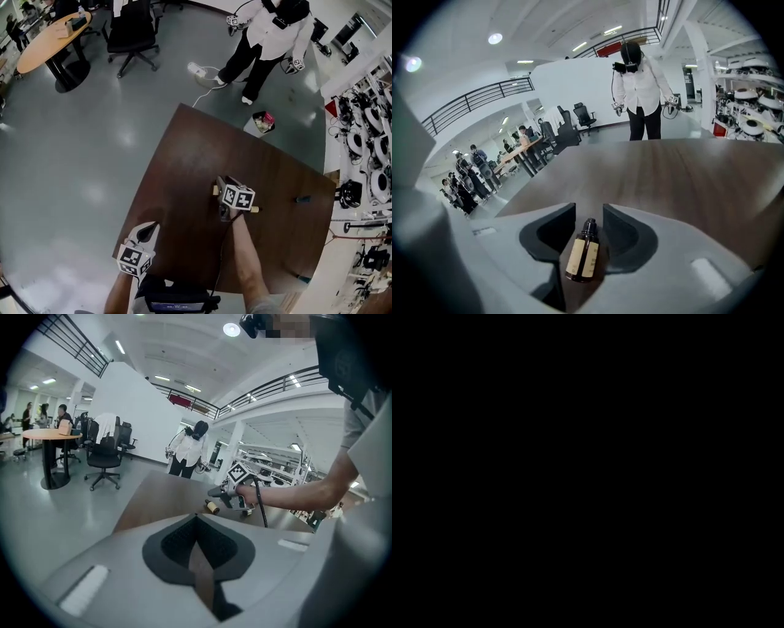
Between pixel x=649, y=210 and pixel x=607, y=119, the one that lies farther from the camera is pixel x=607, y=119.
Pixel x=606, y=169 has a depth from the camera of 0.237 metres.
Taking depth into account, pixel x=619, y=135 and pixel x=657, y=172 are 2.327 metres apart.
